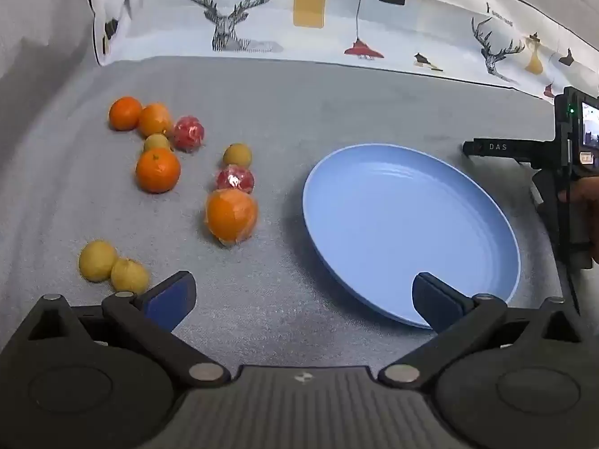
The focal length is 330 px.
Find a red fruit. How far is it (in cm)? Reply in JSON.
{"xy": [235, 177], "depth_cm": 26.4}
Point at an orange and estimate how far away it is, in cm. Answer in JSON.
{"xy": [158, 171], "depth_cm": 25.0}
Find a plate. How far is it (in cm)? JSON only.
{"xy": [389, 213], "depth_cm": 29.2}
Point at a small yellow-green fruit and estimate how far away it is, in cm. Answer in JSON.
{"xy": [97, 256], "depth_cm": 18.8}
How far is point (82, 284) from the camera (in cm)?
18.6
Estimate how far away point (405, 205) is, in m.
0.304
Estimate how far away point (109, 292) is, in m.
0.189
